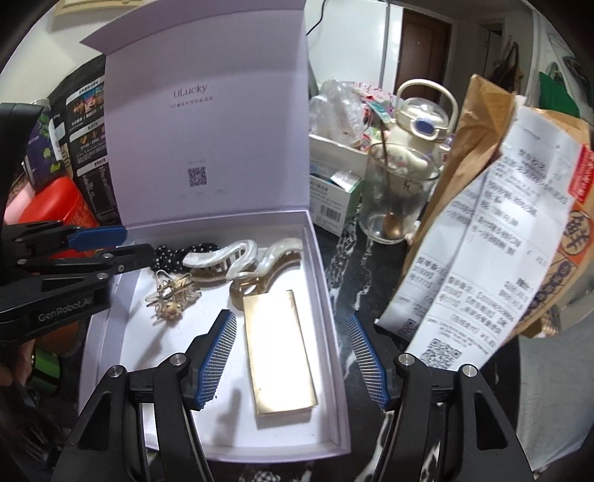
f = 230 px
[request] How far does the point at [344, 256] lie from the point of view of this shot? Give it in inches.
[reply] 10.7 inches from the camera.
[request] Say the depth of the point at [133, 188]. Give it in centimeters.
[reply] The camera is 20.1 centimeters from the point at [133, 188].
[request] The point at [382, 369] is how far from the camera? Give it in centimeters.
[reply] That's 7.1 centimeters.
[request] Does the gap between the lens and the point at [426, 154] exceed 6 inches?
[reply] yep
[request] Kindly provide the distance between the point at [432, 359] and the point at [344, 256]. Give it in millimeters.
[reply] Around 158 millimeters.
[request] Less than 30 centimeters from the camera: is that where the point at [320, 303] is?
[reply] yep
